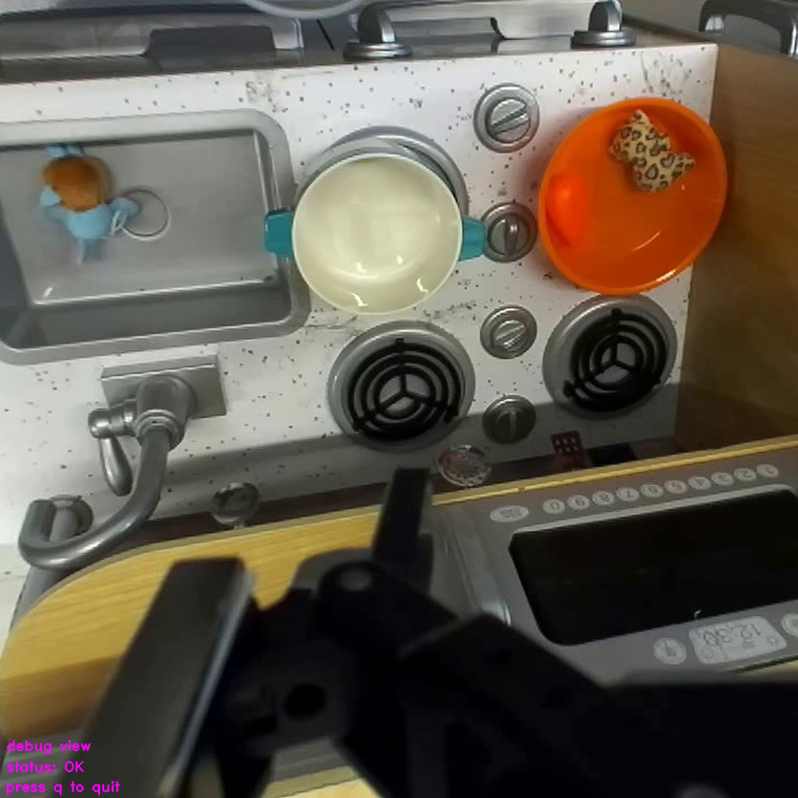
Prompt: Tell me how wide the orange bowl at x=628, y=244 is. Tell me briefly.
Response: roughly 15.9 centimeters

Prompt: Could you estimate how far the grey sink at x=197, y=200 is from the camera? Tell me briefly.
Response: Close to 67.8 centimeters.

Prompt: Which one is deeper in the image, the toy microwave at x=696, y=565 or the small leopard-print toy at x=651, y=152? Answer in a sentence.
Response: My answer is the small leopard-print toy.

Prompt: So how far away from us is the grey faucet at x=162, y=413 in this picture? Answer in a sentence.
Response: It's 65.3 centimeters away.

